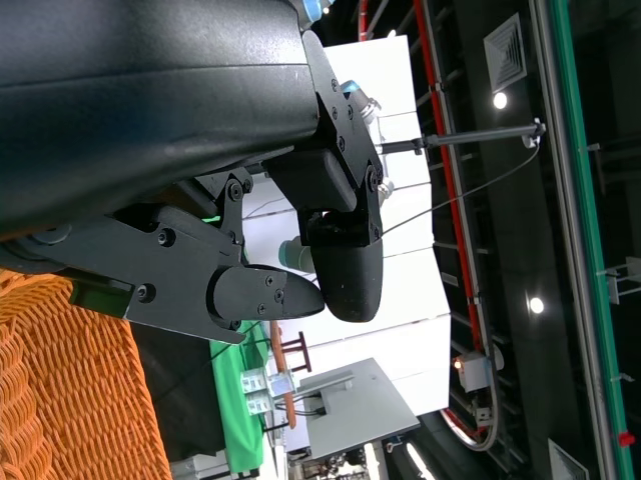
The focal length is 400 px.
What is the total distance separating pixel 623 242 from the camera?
8.320 ft

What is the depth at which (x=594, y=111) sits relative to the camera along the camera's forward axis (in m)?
2.475

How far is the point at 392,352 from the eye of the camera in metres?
2.250

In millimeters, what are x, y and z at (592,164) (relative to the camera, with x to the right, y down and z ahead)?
(1774, -512, 2591)

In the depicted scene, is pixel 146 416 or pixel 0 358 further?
pixel 146 416

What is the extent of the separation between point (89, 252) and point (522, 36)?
10.324ft

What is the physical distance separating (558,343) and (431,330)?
1.568m

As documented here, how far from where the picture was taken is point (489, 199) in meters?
3.492

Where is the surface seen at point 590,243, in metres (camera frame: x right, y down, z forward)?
(1.646, 0.016, 2.424)

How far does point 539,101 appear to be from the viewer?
2.653 m

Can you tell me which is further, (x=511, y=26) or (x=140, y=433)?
(x=511, y=26)

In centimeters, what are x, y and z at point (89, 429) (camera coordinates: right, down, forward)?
(-20.2, 16.1, 32.9)

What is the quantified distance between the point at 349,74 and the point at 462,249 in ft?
8.089

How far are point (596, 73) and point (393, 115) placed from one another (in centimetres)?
141.0

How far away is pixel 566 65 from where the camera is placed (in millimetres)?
2279

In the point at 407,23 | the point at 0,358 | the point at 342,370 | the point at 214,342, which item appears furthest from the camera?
the point at 407,23

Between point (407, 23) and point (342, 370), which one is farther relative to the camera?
point (407, 23)

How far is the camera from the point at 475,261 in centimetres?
388.4

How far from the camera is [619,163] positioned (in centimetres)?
242.0

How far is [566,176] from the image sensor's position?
7.957 ft

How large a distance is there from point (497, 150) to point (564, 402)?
7.157 feet

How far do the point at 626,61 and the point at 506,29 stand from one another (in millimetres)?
783

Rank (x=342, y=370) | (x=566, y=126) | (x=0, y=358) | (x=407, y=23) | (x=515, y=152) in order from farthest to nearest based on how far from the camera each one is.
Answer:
(x=407, y=23)
(x=515, y=152)
(x=566, y=126)
(x=342, y=370)
(x=0, y=358)
